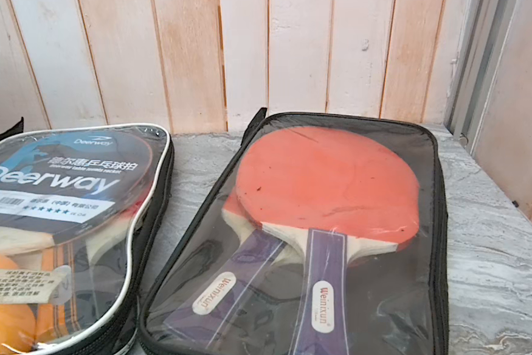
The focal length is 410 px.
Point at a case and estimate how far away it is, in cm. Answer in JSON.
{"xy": [315, 342], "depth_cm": 21.4}
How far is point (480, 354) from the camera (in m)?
0.240
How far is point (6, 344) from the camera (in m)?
0.207
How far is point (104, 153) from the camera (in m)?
0.370
